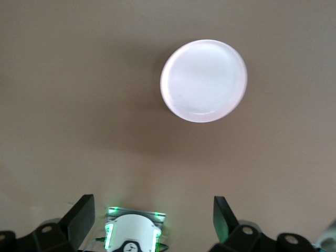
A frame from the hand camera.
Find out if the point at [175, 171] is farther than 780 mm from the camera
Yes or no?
No
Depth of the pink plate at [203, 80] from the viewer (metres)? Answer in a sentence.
The z-distance from the camera to the pink plate at [203, 80] is 0.457 m.
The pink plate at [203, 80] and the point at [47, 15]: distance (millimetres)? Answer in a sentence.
The vector from the pink plate at [203, 80] to the point at [47, 15] has a length of 342 mm.
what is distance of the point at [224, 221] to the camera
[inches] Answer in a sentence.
The depth of the point at [224, 221] is 4.7 in.
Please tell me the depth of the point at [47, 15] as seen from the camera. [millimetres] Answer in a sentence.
The z-distance from the camera to the point at [47, 15] is 395 mm.
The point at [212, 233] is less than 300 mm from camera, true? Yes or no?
No
